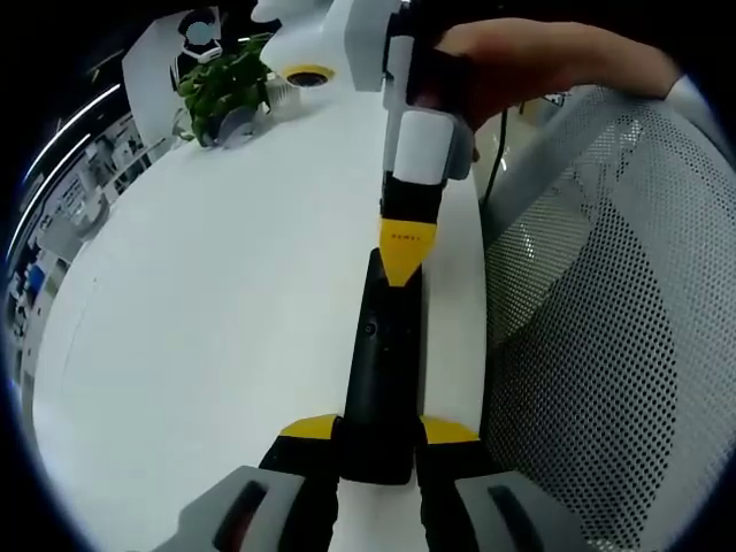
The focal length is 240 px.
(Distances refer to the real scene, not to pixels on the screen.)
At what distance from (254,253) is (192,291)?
0.07m

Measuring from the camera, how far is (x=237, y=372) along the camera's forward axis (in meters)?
0.14

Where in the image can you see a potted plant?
(224, 92)

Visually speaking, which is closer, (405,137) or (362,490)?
(405,137)

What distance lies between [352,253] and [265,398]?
0.422ft

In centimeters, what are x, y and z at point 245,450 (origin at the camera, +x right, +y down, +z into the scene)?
(-8.5, 9.8, 11.2)

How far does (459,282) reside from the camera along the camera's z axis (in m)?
0.17

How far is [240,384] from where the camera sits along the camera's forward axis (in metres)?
0.14

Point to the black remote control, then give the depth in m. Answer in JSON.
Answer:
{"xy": [383, 368], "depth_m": 0.113}

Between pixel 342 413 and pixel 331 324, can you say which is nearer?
pixel 342 413

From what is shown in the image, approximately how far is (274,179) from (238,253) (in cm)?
13.5

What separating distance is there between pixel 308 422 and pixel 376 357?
0.05 metres

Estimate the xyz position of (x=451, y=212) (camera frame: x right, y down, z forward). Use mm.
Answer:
(68, -80, 218)

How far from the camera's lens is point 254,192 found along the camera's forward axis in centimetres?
26.1

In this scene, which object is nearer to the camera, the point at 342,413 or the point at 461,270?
the point at 342,413

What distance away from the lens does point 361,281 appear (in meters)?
0.18

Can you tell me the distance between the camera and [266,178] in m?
0.28

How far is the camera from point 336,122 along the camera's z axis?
41.0cm

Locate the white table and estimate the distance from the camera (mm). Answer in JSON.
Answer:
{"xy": [230, 288], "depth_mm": 180}

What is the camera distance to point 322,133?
1.206 ft
